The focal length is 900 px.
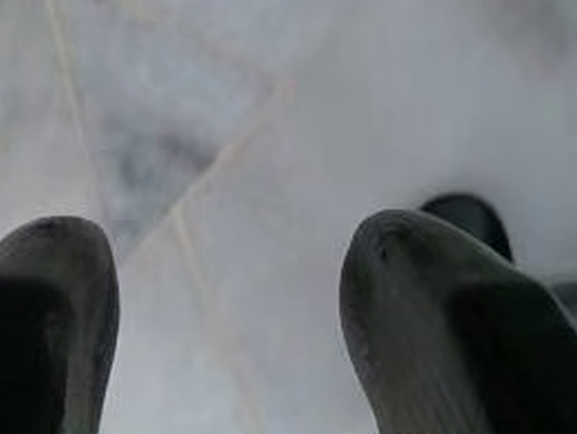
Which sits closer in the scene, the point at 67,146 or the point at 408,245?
the point at 408,245

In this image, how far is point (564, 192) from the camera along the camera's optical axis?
2.236ft

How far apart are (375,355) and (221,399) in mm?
622

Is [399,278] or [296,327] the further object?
[296,327]

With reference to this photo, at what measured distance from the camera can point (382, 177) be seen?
2.275 feet

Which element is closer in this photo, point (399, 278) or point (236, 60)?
point (399, 278)

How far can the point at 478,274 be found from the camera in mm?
80

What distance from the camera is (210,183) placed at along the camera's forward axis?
0.702 metres

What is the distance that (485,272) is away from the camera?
82mm

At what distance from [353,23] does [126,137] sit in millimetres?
199

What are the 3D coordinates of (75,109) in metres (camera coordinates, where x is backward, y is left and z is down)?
(-0.711, 0.172, -0.087)

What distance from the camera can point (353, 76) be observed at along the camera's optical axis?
69.7 cm

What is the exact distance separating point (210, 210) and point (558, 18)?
0.295 metres

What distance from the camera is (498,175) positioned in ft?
2.250

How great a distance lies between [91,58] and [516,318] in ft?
2.215

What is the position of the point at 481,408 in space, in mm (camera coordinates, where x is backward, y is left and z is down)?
(-67, -14, 14)

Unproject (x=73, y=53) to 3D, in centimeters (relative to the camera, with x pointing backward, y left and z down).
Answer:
(-71.2, 17.5, -13.2)

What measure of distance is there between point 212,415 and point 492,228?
25.4cm

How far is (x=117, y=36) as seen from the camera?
2.330 ft

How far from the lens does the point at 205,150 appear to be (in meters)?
0.703

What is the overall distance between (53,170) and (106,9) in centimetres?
13.8
